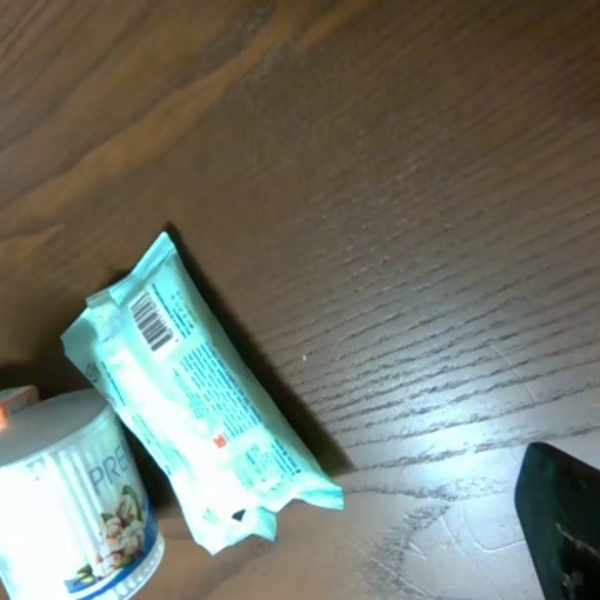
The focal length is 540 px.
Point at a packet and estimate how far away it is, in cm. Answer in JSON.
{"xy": [149, 347], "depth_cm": 23.4}
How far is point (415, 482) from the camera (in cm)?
21.7
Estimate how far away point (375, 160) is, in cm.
19.0
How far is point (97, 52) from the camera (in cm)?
22.8
